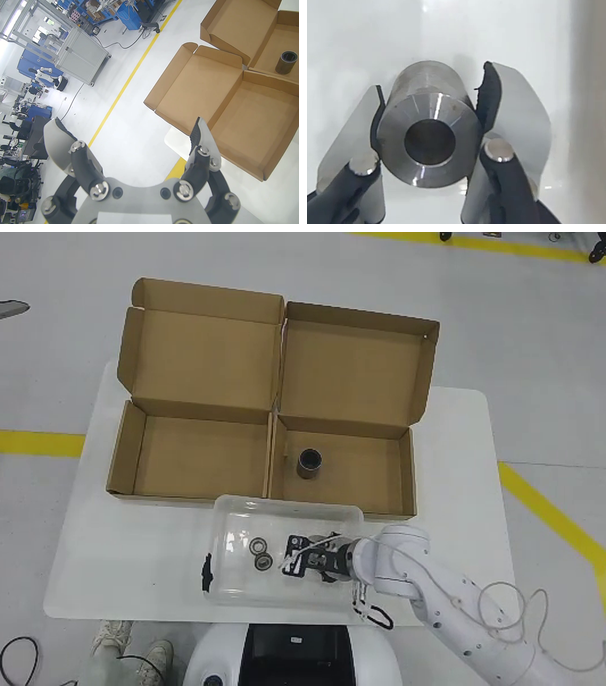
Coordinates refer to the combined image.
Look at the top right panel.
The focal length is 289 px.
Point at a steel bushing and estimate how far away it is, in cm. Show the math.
Pixel: (426, 137)
Edge pixels: (378, 124), (479, 124)
Apparent size = 479 - 378 = 101 px
Physical size ≈ 3.5 cm
Depth = focal length · physical size / apparent size = 289 · 3.5 / 101 = 10.0 cm
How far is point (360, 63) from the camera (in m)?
0.148
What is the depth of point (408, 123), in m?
0.099
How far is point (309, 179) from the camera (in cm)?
16.9
